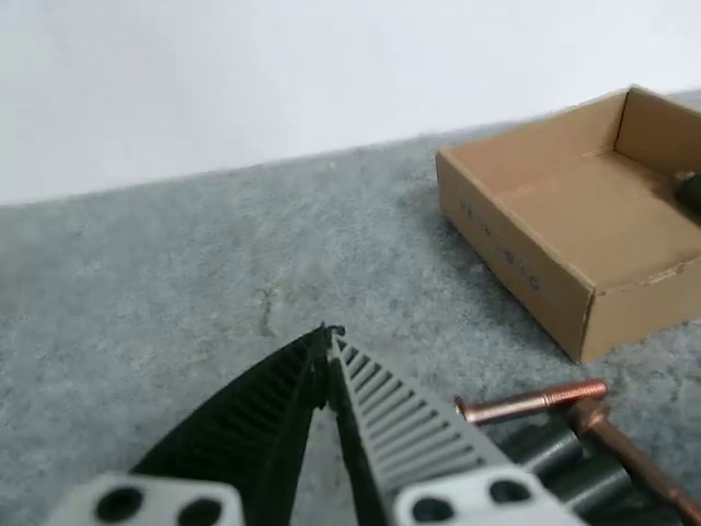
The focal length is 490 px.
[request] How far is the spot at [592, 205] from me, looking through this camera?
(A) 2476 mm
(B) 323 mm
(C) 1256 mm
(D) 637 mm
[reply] B
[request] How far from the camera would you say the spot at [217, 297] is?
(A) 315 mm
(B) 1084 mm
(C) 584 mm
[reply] A
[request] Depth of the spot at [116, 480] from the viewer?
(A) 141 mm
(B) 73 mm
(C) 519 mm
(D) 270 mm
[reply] B
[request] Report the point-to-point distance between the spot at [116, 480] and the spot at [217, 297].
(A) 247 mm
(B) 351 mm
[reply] A
